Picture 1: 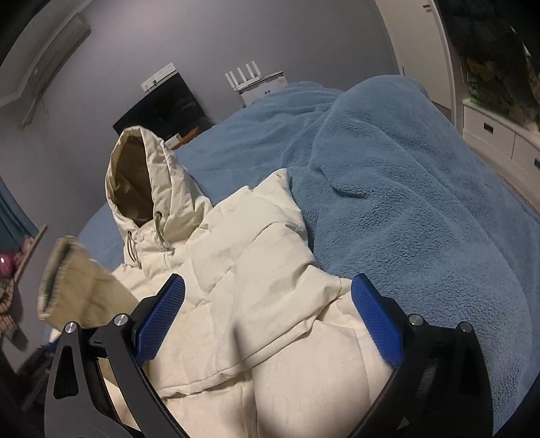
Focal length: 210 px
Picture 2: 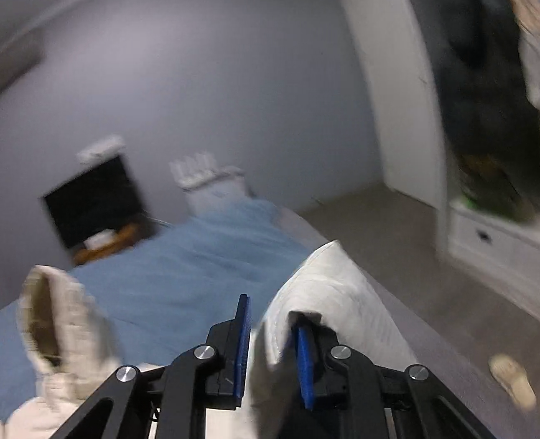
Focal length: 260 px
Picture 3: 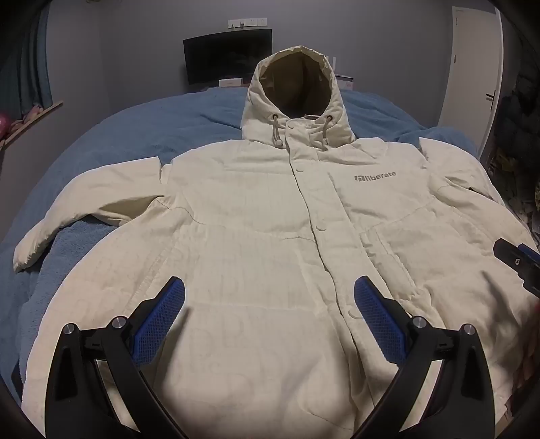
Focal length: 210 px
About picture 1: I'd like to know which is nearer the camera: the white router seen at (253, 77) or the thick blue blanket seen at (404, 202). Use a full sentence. Between the white router seen at (253, 77) and the thick blue blanket seen at (404, 202), the one more in the foreground is the thick blue blanket.
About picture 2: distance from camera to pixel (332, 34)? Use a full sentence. The depth of pixel (332, 34) is 172.6 centimetres.
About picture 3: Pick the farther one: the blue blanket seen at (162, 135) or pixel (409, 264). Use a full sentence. When the blue blanket seen at (162, 135) and pixel (409, 264) are compared by camera distance, the farther is the blue blanket seen at (162, 135).
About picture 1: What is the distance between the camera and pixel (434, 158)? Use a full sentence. The camera is separated from pixel (434, 158) by 19.2 centimetres.
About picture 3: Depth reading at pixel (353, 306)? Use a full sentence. The camera depth at pixel (353, 306) is 16.5 centimetres.
